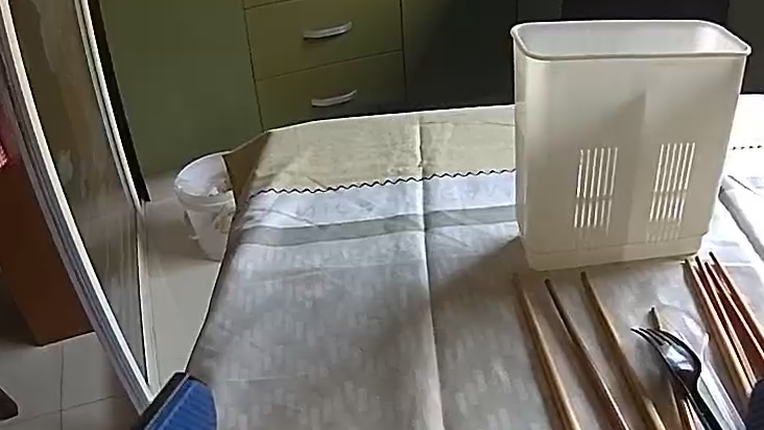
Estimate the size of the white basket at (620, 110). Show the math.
Real size ≈ 16.3 cm
Opposite edges: (629, 21), (636, 258)
Apparent size = √((636 - 629)² + (258 - 21)²) = 237 px
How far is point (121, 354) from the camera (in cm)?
97.8
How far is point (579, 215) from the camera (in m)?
0.418
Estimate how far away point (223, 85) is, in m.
1.759
